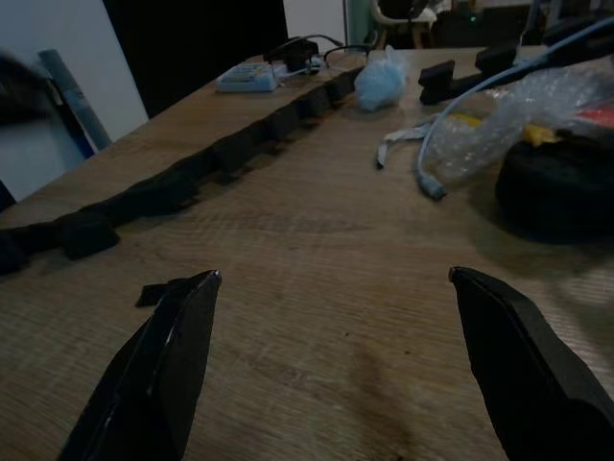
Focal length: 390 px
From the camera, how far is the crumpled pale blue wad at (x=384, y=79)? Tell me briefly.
Approximately 39.1 cm.
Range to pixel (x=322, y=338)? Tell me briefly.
I'd estimate 17.7 cm.
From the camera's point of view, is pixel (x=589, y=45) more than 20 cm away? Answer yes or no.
yes
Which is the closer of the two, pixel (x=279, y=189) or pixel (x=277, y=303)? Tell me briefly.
The closer one is pixel (x=277, y=303).
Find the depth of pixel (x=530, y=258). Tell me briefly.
It's about 20.1 cm away.
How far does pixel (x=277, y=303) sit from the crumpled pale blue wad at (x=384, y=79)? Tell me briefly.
My estimate is 28.2 cm.
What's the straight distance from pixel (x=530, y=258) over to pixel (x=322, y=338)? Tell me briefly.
Just about 11.4 cm.
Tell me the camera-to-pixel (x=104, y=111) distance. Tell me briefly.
Approximately 79.7 cm.
